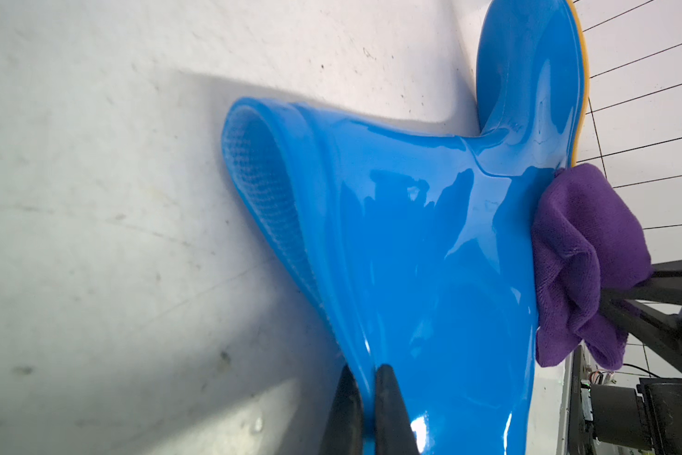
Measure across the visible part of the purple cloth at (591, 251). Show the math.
Actual size ≈ 12.8 cm
Edge pixels: (589, 164), (595, 360)
Size in pixels = √((595 − 589)² + (360 − 164)²) = 196 px
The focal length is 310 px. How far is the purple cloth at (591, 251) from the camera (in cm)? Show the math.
Depth = focal length × actual size ÷ size in pixels = 310 × 12.8 ÷ 196 = 20.2 cm
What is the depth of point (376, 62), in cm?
15.4
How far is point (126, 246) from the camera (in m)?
0.063
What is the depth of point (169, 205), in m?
0.070
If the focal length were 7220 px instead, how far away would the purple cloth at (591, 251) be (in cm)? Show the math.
Depth = focal length × actual size ÷ size in pixels = 7220 × 12.8 ÷ 196 = 471.5 cm
